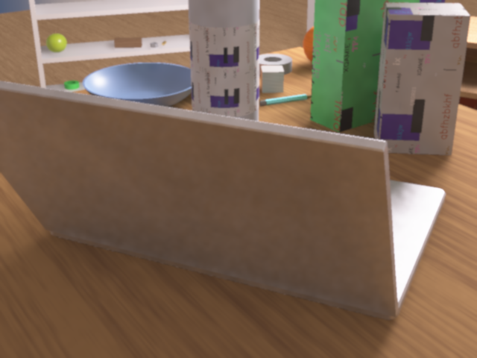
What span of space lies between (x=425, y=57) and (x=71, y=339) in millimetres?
520

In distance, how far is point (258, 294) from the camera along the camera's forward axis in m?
0.618

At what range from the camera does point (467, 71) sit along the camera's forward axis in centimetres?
204.7

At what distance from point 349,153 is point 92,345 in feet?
0.892

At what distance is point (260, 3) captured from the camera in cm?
545.0

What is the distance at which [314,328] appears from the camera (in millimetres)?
575

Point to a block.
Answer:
[272,79]

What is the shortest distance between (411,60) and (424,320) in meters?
0.362

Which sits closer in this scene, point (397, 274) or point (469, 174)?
point (397, 274)

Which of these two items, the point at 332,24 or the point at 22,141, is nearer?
the point at 22,141

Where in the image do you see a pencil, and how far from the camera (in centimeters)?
(284, 100), 105.3 centimeters

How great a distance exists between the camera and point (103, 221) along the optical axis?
25.17 inches

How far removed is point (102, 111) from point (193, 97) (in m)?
0.432

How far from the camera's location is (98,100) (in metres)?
0.482

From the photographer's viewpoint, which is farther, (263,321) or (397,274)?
(397,274)

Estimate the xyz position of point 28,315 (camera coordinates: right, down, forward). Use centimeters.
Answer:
(-17.7, 11.5, 59.4)

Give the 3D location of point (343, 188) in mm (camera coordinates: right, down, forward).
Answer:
(68, 6, 452)

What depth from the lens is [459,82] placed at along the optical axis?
2.755 feet

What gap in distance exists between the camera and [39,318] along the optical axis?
59.0cm
